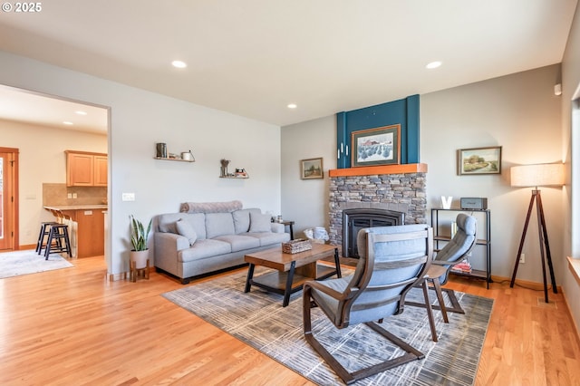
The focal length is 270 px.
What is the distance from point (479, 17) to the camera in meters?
2.38

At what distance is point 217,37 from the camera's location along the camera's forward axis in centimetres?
268

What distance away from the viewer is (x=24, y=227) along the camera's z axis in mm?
5918

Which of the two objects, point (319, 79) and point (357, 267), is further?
point (319, 79)

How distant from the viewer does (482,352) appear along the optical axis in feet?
6.78

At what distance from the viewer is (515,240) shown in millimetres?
3574

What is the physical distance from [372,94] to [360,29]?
6.13ft

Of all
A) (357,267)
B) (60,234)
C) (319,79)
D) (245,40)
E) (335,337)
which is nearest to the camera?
(357,267)

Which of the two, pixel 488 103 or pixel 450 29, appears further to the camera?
pixel 488 103

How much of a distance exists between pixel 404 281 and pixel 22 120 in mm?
7777

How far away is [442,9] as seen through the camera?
7.47 feet

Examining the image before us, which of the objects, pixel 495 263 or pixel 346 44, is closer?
pixel 346 44

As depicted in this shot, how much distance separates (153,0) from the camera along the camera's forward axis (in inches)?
84.7

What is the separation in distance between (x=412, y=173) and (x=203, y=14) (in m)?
3.58

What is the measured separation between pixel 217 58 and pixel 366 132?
9.60 feet

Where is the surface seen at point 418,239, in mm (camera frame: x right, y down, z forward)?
(888, 323, 1862)

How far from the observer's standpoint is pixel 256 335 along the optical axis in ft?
7.61

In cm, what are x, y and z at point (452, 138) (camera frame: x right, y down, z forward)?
(245, -83, 405)

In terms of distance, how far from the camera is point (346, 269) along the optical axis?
14.5 ft

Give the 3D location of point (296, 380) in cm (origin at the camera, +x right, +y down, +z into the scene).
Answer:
(5, 124, 178)

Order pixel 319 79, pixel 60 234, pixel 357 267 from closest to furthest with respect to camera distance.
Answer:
pixel 357 267 → pixel 319 79 → pixel 60 234

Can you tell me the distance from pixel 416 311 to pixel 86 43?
4389 millimetres

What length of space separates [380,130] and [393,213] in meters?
1.47
